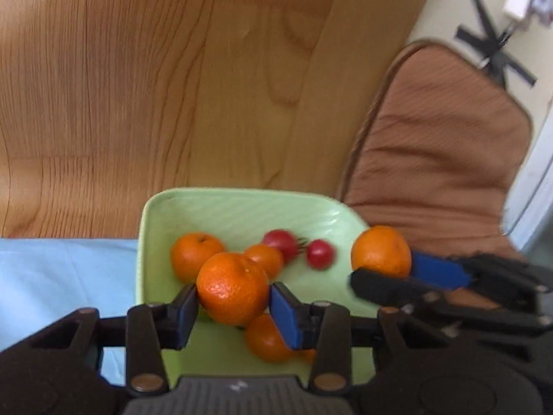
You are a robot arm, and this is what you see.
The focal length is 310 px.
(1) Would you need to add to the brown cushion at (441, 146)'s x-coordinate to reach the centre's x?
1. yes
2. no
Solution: 2
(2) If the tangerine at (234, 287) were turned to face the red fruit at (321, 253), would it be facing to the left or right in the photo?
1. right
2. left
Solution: 1
